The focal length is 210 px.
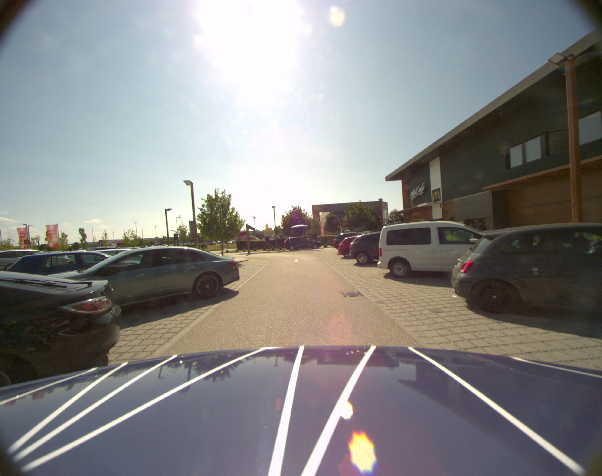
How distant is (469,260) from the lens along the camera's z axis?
4.29 meters

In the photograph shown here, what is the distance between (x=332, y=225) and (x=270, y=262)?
4759 centimetres

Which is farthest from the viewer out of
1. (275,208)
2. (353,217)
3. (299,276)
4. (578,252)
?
(353,217)

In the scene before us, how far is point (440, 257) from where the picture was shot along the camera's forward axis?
6224 millimetres

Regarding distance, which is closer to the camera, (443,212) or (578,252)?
(578,252)

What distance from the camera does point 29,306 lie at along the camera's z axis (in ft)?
7.37

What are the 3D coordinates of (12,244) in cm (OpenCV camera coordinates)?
(-5351, 73, 3903)

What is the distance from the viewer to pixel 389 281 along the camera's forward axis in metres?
7.25

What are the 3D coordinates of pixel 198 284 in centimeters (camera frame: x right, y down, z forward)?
(-272, 115, 557)

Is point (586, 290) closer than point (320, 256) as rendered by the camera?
Yes

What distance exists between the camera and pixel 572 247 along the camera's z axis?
3.69 meters

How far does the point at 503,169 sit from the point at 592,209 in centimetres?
562

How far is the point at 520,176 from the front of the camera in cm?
1382

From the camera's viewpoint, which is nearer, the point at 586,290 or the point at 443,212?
the point at 586,290

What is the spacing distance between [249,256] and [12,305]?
18170mm

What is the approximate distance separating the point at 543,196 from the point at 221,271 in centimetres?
1825

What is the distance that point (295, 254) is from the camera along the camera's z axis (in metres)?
20.1

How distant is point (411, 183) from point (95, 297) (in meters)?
30.1

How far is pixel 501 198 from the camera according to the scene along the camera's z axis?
1474 centimetres

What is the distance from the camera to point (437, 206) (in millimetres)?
22089

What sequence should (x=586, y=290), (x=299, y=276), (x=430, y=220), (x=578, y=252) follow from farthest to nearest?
(x=430, y=220) > (x=299, y=276) > (x=578, y=252) > (x=586, y=290)

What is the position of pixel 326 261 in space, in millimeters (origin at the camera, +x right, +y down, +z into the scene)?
(1682, 1425, 14558)

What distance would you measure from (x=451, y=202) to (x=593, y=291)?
20.3m
